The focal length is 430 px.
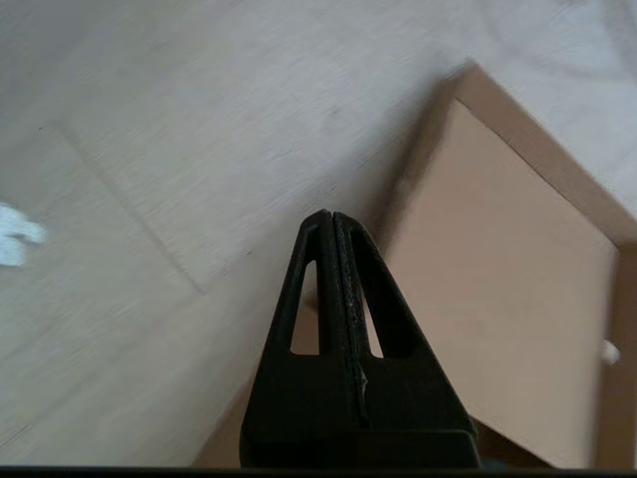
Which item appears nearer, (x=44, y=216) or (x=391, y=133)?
(x=44, y=216)

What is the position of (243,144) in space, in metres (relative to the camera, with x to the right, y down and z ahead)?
(-0.073, -0.093, 0.422)

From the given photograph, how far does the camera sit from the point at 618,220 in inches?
21.44

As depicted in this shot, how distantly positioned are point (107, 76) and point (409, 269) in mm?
316

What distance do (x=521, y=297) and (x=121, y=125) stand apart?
428 mm

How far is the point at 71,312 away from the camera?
1.279 feet

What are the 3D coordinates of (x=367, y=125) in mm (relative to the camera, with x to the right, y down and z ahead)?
(51, -120, 460)

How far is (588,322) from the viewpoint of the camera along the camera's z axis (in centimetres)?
51.3

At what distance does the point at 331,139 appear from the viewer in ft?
1.475

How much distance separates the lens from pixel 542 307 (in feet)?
1.556

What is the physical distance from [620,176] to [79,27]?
63.8 centimetres

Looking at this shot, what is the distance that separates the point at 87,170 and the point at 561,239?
51.1 centimetres

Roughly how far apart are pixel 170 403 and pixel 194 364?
47mm

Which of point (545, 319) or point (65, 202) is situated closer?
point (65, 202)

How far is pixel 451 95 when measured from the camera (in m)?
0.455

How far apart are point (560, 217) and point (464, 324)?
0.214 m

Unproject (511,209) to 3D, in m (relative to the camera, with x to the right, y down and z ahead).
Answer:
(0.206, -0.032, 0.475)

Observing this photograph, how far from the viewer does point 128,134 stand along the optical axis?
1.268 feet

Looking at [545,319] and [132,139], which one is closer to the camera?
[132,139]

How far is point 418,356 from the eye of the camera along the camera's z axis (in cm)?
8.4

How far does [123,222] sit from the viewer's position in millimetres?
395
